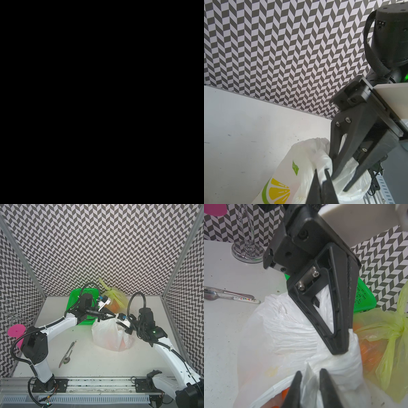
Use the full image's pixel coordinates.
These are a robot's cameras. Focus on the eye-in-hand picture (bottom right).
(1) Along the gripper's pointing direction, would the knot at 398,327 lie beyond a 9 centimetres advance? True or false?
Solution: True.
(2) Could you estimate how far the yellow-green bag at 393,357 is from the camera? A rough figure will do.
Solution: That's 28 centimetres.
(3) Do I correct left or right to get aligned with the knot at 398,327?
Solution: For the knot at 398,327, it's right.
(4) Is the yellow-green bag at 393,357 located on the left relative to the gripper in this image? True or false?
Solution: False.
